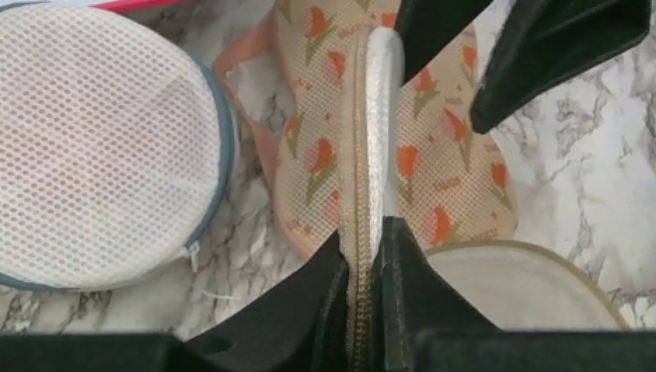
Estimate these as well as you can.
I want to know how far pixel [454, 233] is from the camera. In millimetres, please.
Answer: 425 mm
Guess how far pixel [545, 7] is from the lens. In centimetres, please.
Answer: 19.3 cm
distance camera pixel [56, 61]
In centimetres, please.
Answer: 34.9 cm
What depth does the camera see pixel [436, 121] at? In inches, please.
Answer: 17.6 in
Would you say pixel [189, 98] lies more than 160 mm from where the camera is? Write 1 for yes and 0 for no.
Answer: 1
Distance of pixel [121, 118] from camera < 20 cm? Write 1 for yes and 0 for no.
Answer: 0
